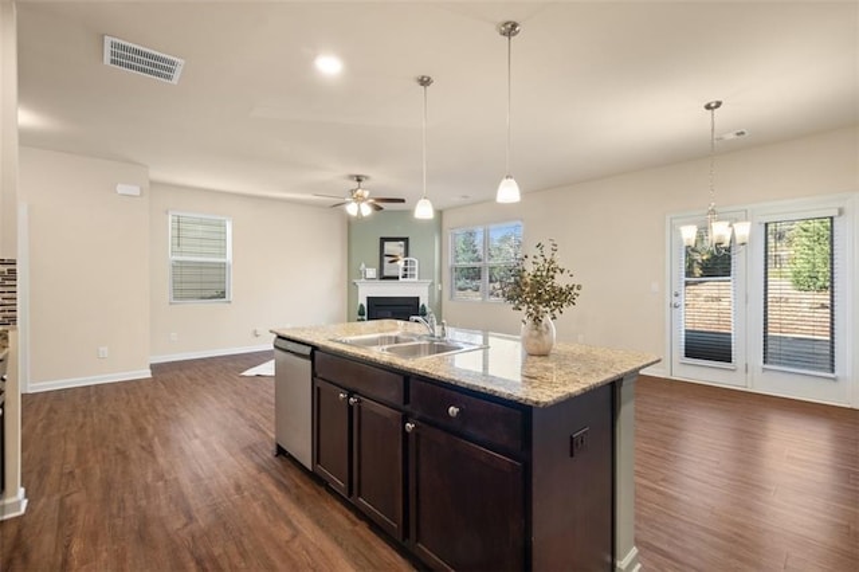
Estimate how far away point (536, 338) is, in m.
1.988
